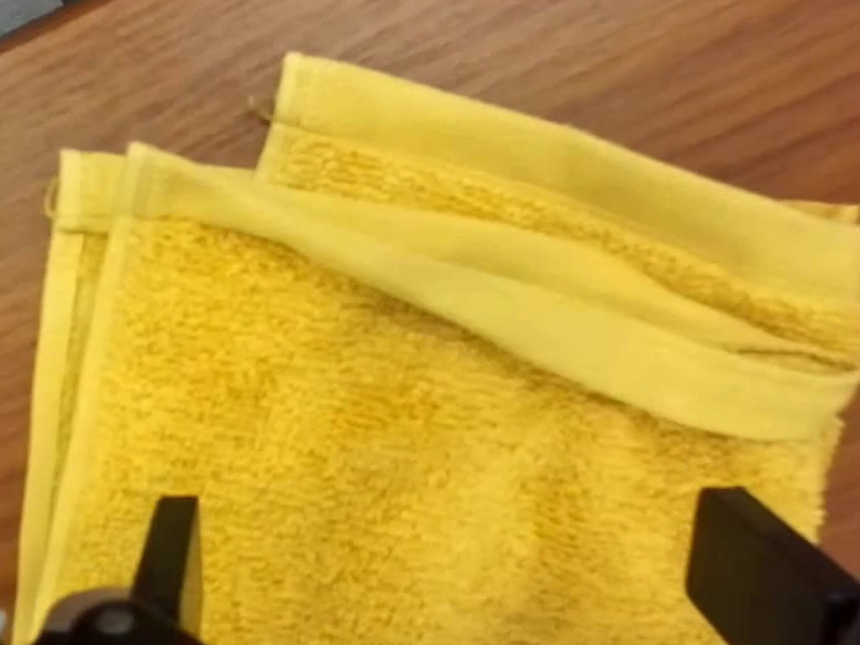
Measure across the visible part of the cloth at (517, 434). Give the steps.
True span ≈ 18.8 cm
Endpoints: (42, 321), (820, 507)
Apparent span = √((820 − 42)² + (507 − 321)²) = 800 px
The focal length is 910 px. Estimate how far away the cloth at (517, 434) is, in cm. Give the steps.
Distance = focal length × true span / apparent span = 910 × 18.8 / 800 = 21.4 cm
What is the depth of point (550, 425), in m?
0.211
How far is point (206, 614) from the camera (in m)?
0.214
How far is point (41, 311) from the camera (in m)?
0.211
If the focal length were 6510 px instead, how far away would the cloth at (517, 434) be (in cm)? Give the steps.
Distance = focal length × true span / apparent span = 6510 × 18.8 / 800 = 153.0 cm
